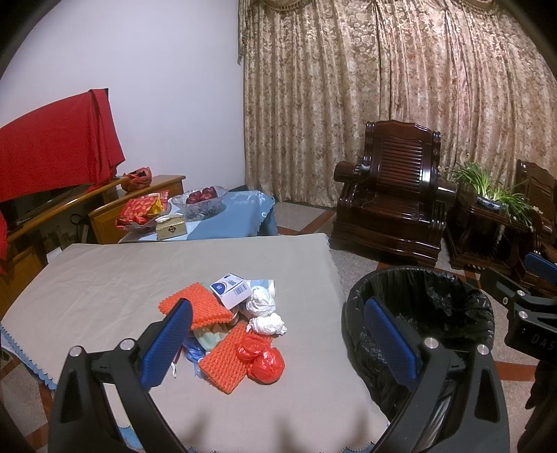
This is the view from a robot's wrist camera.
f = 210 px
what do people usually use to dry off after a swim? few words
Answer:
a towel
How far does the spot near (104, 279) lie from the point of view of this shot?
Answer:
50.4 cm
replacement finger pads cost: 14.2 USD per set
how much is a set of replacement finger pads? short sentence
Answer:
A set costs 14.2 USD.
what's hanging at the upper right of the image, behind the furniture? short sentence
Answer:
It's a long patterned beige curtain.
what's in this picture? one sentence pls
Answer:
A blue-fingered gripper reaches over a covered table with a pile of orange, red and white items, beside a bin lined with a black bag, in a room with wooden furniture and curtains.
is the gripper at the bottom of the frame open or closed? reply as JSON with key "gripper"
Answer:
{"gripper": "open"}
